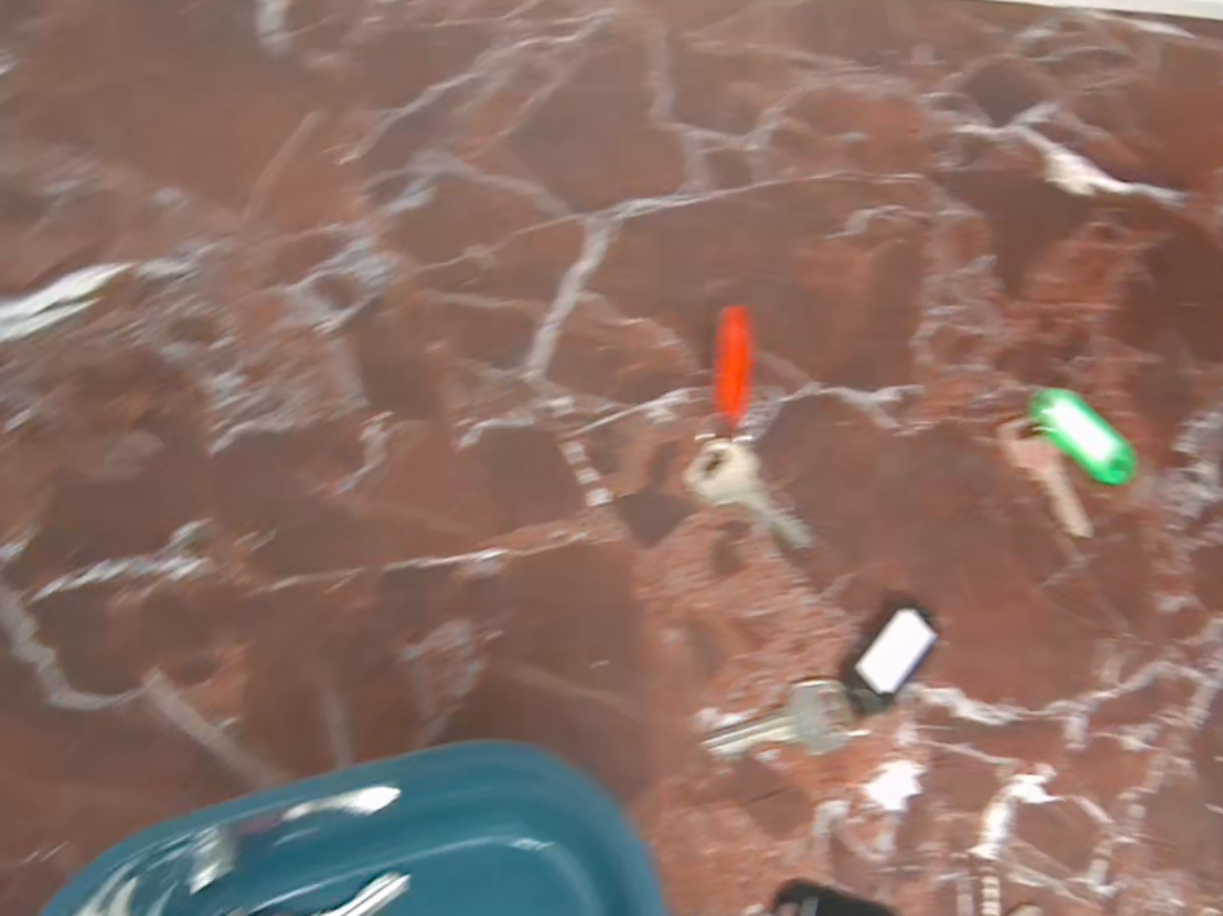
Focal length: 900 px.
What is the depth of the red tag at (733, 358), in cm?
33.5
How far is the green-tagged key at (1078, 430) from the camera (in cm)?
36.6
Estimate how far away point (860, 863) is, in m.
0.315
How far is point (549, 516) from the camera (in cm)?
34.2
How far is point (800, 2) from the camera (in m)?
0.445
